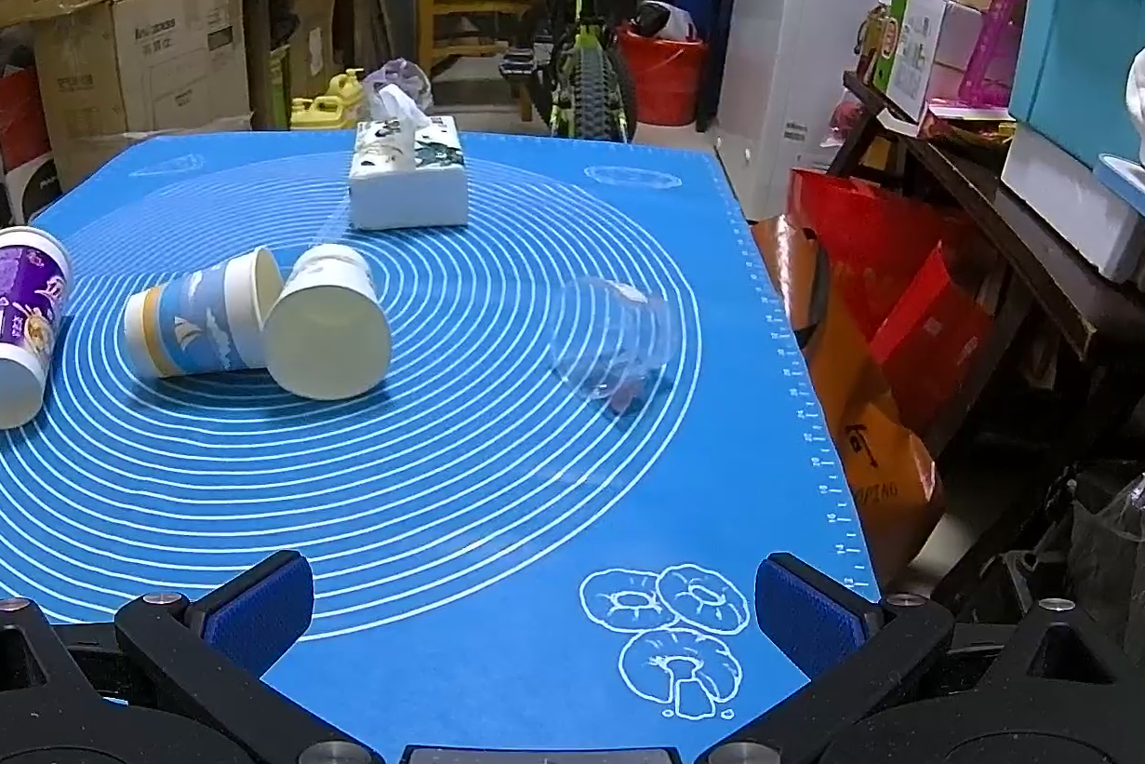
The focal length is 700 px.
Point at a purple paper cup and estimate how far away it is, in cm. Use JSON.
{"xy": [22, 271], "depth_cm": 31.3}
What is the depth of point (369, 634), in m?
0.236
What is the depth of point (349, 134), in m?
0.639
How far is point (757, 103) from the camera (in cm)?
139.8
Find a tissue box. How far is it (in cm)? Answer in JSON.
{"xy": [389, 195], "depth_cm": 45.6}
